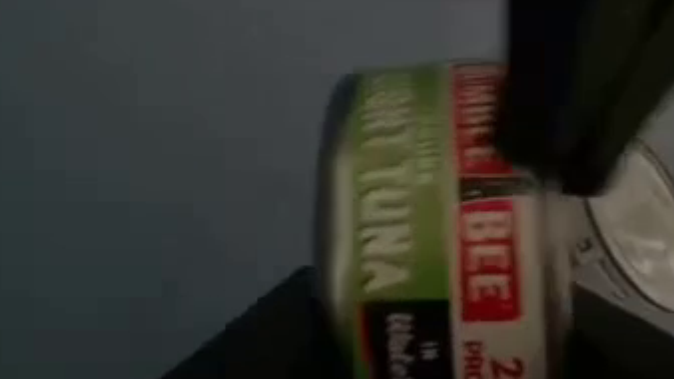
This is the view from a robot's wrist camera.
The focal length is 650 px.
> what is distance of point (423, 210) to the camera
84 mm
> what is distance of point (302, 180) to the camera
208 mm
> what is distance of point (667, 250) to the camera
266 mm
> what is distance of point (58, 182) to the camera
162 mm
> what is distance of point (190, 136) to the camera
190 mm
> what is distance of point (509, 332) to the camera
81 mm
